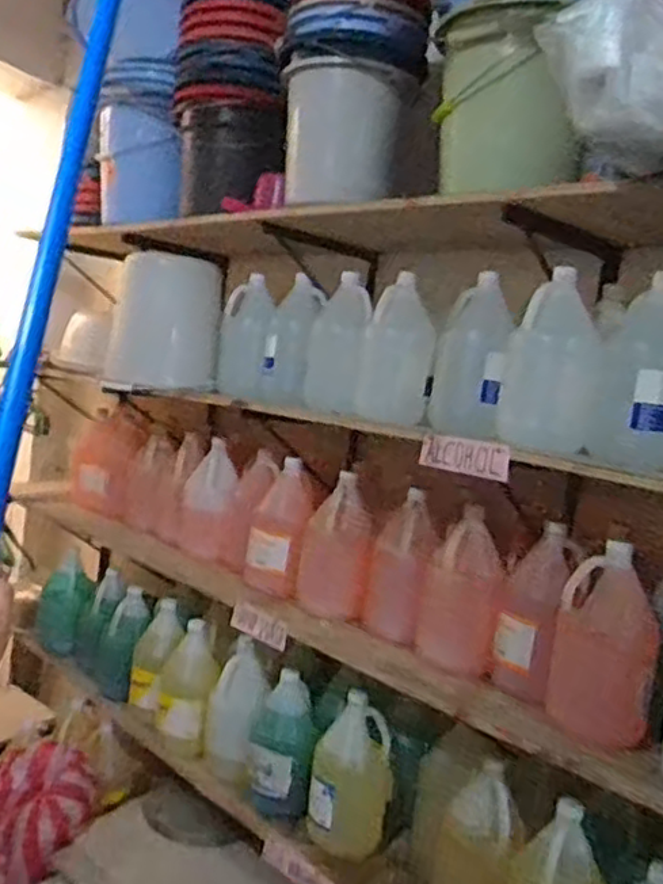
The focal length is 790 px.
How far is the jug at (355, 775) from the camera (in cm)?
157.4
